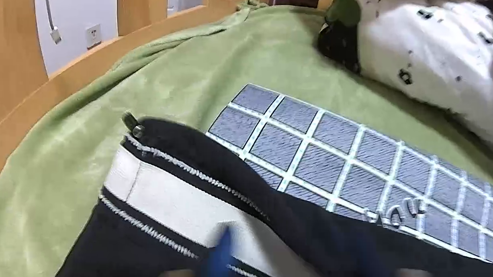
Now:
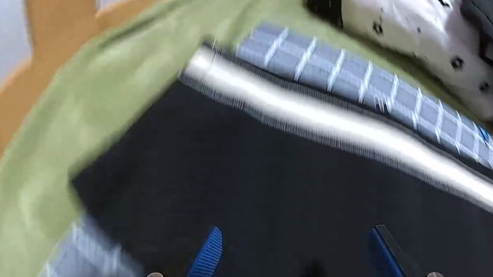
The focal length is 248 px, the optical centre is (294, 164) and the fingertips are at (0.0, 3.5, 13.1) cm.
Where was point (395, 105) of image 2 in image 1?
[430, 209]
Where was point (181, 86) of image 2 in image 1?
[104, 209]
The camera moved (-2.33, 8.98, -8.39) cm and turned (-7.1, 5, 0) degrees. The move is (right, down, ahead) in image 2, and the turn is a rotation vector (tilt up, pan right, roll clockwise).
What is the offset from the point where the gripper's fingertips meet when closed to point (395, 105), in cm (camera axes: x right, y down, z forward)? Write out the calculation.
Same point in image 1: (430, 209)
Lens distortion: too large to triangulate
Estimated depth ≈ 30.7 cm
Right of the camera ≈ 13.5 cm
Down from the camera ≈ -8.0 cm
Offset = (right, down, depth) − fingertips = (13.5, -8.0, 30.7) − (0.0, 3.5, 13.1) = (13.5, -11.5, 17.6) cm
Would the fingertips close on that exact spot? no
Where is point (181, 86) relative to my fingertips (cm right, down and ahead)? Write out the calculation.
Same point in image 1: (104, 209)
Lens distortion: too large to triangulate
Estimated depth ≈ 21.7 cm
Right of the camera ≈ -11.2 cm
Down from the camera ≈ -7.7 cm
Offset = (right, down, depth) − fingertips = (-11.2, -7.7, 21.7) − (0.0, 3.5, 13.1) = (-11.2, -11.2, 8.6) cm
Would the fingertips close on that exact spot? no
